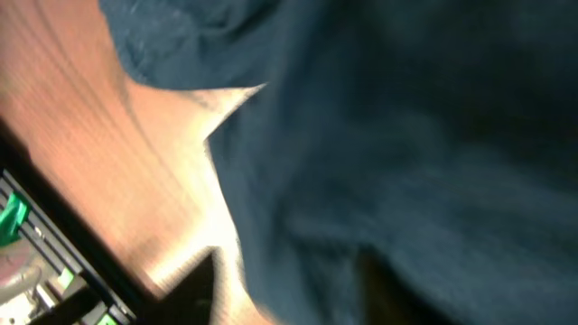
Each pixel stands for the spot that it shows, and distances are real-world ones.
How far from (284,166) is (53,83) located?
220 mm

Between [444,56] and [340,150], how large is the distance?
73 millimetres

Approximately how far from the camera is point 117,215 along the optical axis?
0.266 m

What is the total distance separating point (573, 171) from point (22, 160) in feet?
1.427

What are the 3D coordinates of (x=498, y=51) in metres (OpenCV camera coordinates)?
(0.101, -0.053, 0.139)

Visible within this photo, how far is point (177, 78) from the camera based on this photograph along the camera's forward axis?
0.667ft

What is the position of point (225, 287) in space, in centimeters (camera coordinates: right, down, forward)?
(-5.1, 10.6, 24.4)

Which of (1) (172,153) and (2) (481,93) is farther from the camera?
(1) (172,153)

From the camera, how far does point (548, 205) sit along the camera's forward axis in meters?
0.148

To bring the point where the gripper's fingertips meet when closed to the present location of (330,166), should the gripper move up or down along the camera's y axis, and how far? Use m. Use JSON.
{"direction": "up", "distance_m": 0.032}

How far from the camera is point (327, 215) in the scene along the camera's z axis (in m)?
0.190

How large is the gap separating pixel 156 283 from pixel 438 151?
0.863 ft

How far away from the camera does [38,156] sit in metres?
0.283

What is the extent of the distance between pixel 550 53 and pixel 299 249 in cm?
17.3

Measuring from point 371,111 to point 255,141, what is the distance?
0.076 m

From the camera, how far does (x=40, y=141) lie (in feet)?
0.909

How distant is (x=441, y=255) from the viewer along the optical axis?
171mm

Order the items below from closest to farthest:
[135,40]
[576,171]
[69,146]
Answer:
[576,171] < [135,40] < [69,146]

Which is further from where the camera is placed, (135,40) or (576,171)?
(135,40)

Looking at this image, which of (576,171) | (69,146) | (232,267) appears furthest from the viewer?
(69,146)

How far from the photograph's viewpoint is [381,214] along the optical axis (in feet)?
0.575

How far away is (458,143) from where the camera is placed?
153 millimetres

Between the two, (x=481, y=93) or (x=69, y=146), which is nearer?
(x=481, y=93)

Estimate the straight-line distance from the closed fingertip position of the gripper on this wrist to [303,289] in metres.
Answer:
0.132

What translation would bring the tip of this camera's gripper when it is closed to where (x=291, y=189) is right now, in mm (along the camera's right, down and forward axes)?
(3, -16, 101)

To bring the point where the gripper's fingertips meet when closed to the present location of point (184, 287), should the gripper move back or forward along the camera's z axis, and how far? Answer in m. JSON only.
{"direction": "back", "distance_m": 0.021}

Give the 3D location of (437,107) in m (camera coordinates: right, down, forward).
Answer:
(0.079, -0.028, 0.153)
